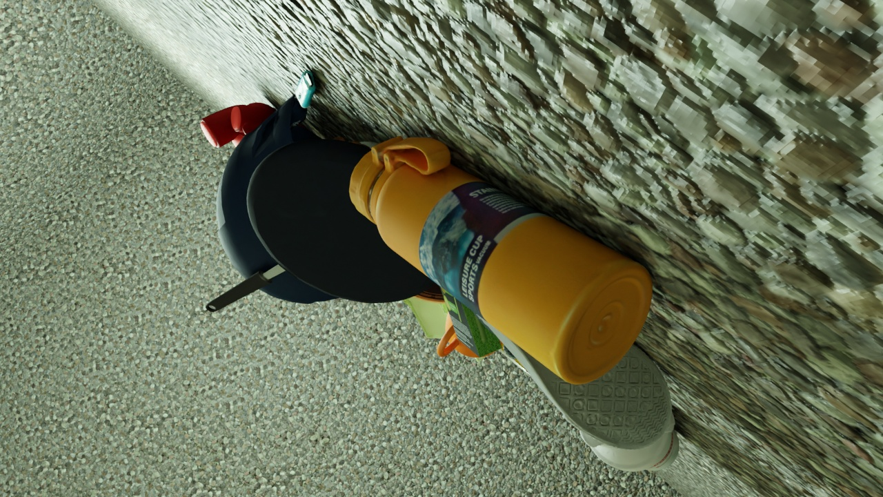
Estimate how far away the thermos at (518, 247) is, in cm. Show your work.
Opposite edges: (371, 148), (632, 344)
Actual size across the line of sight ~ 21.5 cm
Size in pixels = sqrt((632 - 371)**2 + (344 - 148)**2) = 326 px
Focal length ~ 630 px
Depth = focal length * actual size / size in pixels = 630 * 21.5 / 326 = 41.5 cm
